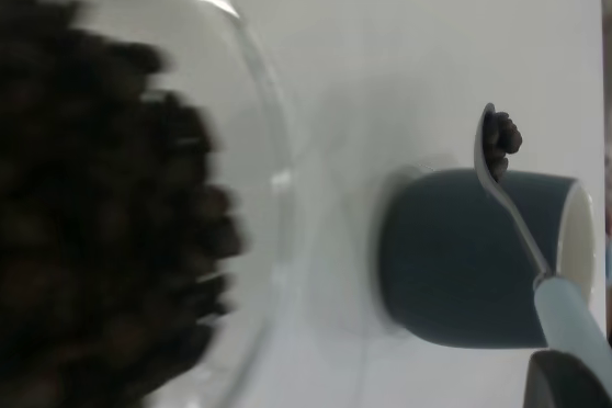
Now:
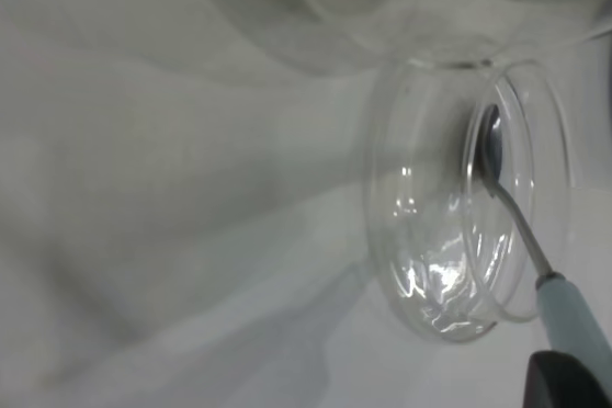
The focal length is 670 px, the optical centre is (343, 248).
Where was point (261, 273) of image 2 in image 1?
out of view
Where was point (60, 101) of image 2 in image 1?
out of view
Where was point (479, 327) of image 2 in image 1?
out of view
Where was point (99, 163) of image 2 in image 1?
out of view
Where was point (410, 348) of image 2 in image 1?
out of view
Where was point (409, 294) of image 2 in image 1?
out of view
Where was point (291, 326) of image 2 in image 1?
out of view
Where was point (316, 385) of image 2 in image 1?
out of view
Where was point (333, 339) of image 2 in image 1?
out of view
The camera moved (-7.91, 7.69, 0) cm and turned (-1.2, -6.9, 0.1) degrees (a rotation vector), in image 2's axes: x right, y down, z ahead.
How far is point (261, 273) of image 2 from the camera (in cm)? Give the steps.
In image 1: out of view, so can't triangulate
Estimated depth ≈ 14.9 cm
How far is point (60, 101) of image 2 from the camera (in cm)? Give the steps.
In image 1: out of view, so can't triangulate
Estimated depth ≈ 11.1 cm
